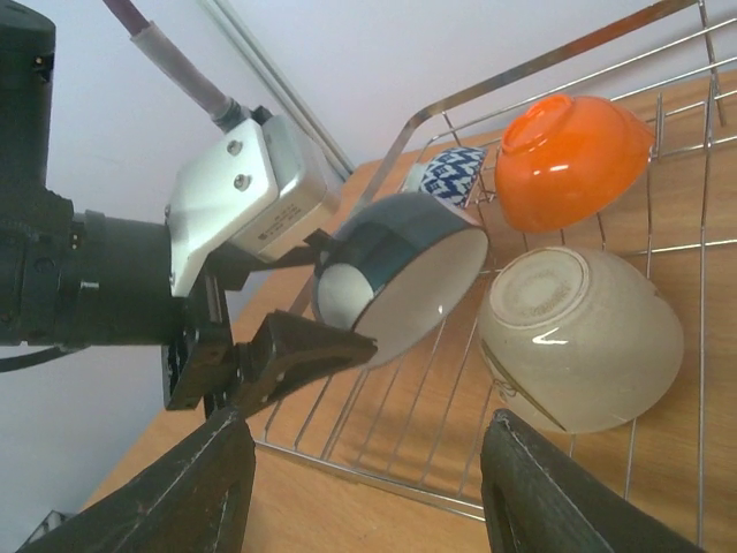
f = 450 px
Q1. If the image is split into two equal columns numbered 0 and 1 from the right, which holds the orange bowl at x=574, y=152, column 0 or column 1?
A1. column 0

Q2. Moving sideways at a steady speed, the beige bowl at x=582, y=340 would exit the picture slowest by heading which way, left or right?
A2. left

